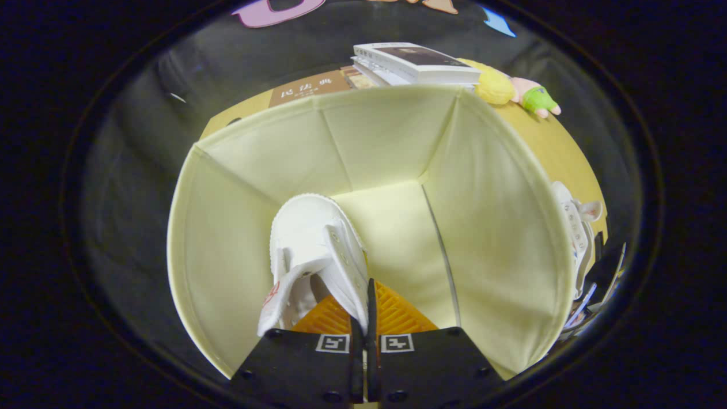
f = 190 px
So which is further, point (519, 157) or point (465, 149)?
=> Point (465, 149)
So which is further, point (493, 277) or point (246, 192)?
=> Point (246, 192)
So which is further, point (214, 207) or point (363, 159)?
=> Point (363, 159)
Is point (223, 170) less than 6.2 centimeters from the camera? (Y/N)
=> N
How far apart, point to point, are point (363, 159) and point (223, 170)?
=> 13.8 centimeters
What's the distance between point (246, 192) and point (493, 277)?
=> 25.8 centimeters
